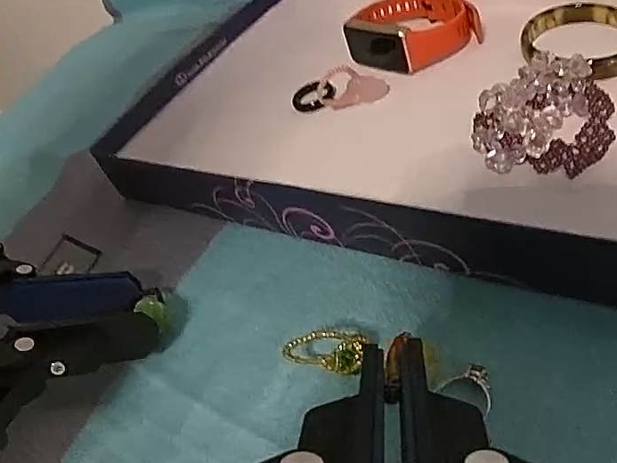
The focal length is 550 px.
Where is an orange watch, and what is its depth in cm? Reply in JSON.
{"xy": [380, 42], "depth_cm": 25.7}
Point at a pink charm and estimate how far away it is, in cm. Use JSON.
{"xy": [361, 90], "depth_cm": 26.0}
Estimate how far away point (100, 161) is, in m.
0.250
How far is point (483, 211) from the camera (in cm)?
19.1
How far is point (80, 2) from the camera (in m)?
0.638
